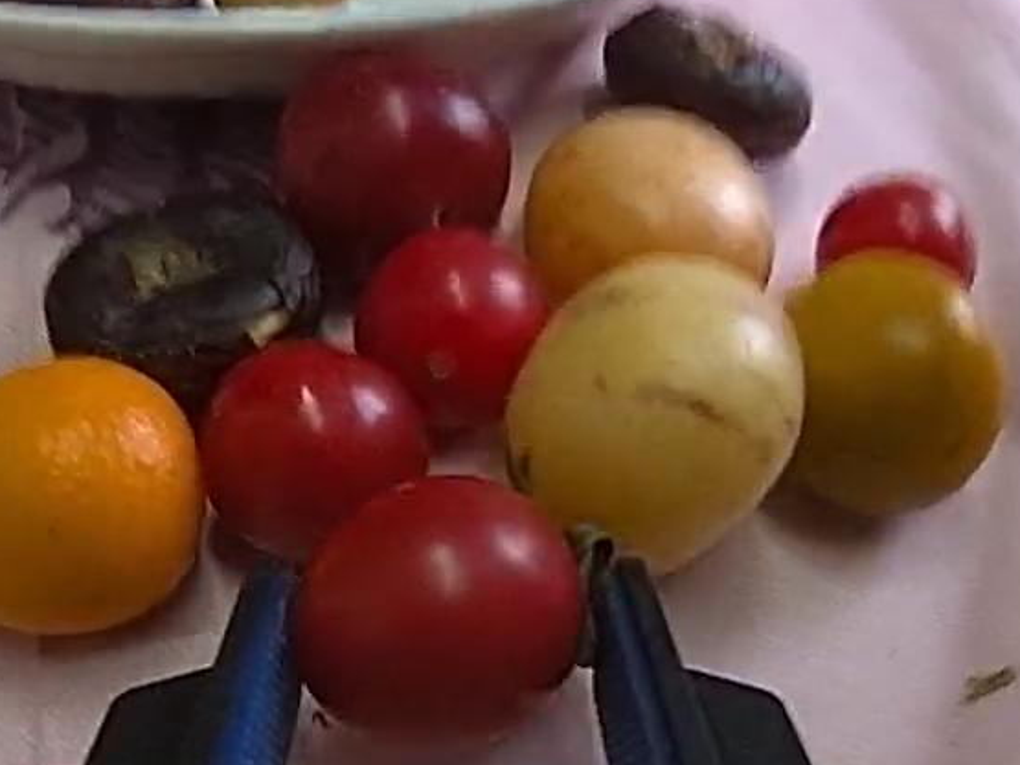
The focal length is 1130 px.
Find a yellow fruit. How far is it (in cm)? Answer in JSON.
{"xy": [653, 409], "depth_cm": 13.1}
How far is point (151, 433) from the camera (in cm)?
13.6
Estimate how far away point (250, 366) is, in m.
0.147
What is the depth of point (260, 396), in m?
0.142
